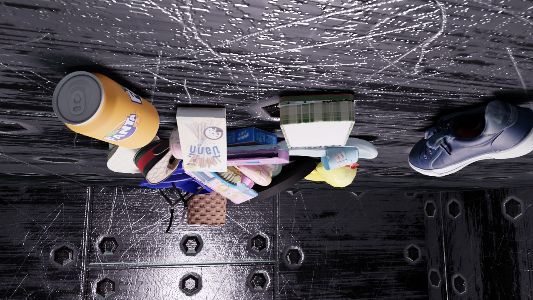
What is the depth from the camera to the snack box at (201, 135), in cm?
68.6
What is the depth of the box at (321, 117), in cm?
65.5
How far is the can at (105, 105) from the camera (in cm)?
52.1
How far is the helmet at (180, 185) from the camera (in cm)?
106.3
